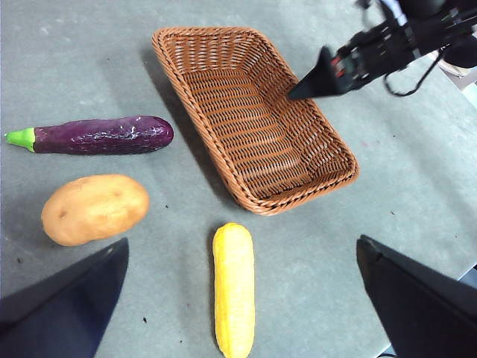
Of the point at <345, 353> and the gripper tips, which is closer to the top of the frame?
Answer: The gripper tips are nearer the top of the frame than the point at <345, 353>.
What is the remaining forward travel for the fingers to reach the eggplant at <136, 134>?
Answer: 265 mm forward.
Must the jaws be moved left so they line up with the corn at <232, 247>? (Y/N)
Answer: Y
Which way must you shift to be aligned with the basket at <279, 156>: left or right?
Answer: Should be right.
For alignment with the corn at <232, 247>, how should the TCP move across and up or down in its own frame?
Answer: The in-plane displacement from the gripper axis to the corn at <232, 247> amounts to 12 mm left and 116 mm down.
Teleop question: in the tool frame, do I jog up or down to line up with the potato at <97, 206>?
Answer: Go down.
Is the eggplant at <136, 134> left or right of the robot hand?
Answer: Should be left.
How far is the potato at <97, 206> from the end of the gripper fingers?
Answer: It measures 216 mm.
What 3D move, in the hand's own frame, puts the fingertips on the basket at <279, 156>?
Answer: Shift 51 mm right, 69 mm down and 359 mm forward.
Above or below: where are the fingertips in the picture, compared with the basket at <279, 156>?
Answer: In the picture, the fingertips are below the basket at <279, 156>.
